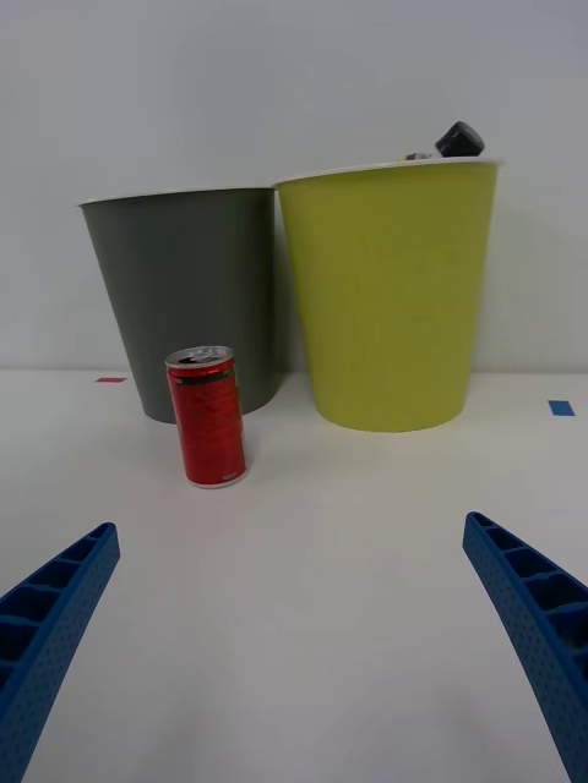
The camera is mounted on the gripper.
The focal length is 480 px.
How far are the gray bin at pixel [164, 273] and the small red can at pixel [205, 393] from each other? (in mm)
About 149 millimetres, straight-line.

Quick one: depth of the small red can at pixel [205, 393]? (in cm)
35 centimetres.

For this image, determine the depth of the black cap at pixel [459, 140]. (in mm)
Looks like 358 millimetres.

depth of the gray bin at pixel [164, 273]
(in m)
Approximately 0.44 metres.

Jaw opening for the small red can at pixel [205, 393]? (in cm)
About 5 centimetres.

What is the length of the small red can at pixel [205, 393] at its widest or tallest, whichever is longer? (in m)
Best guess, 0.11 metres.

